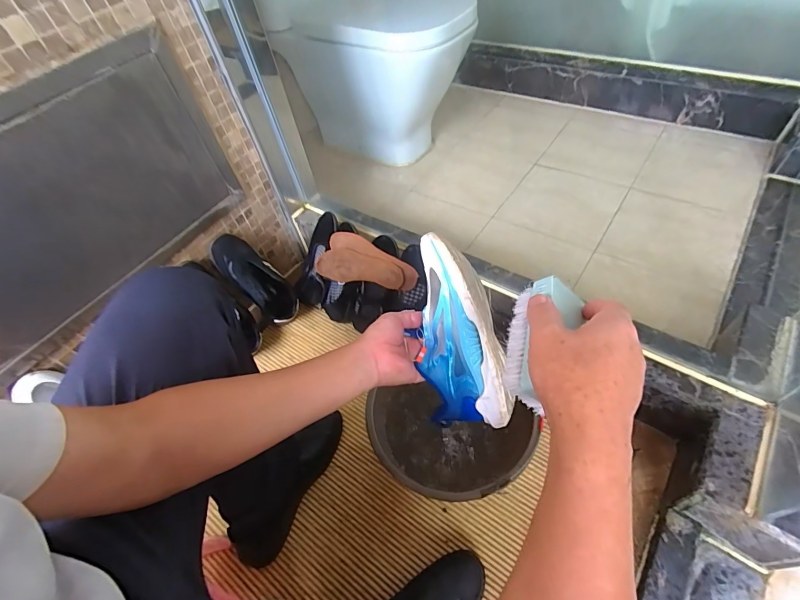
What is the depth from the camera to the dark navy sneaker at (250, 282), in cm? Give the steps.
Edge pixels: (215, 239), (295, 316)
True size across the line of sight ~ 26.0 cm
Size in the image = sqrt((295 - 215)**2 + (316 - 239)**2) = 111 px
Focal length ~ 400 px
Distance from the camera = focal length * true size / size in the image = 400 * 26.0 / 111 = 93.7 cm
